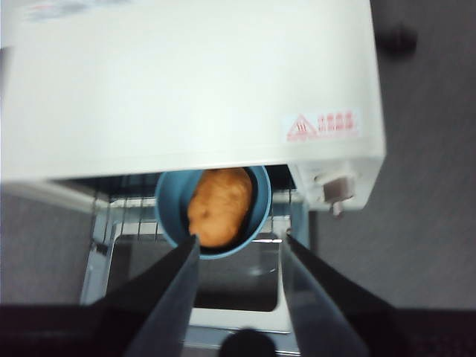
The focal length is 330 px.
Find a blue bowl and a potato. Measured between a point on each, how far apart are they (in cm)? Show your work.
Blue bowl: pixel (175, 185), depth ≈ 36.8 cm
Potato: pixel (219, 206), depth ≈ 32.3 cm
Difference in the image plane ≈ 5.4 cm
Depth difference = 36.8 - 32.3 = 4.5 cm
Distance = √(difference in the image plane² + depth difference²) = √(5.4² + 4.5²) = 7.0 cm
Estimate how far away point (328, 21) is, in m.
0.27
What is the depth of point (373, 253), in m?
0.40
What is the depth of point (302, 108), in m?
0.26
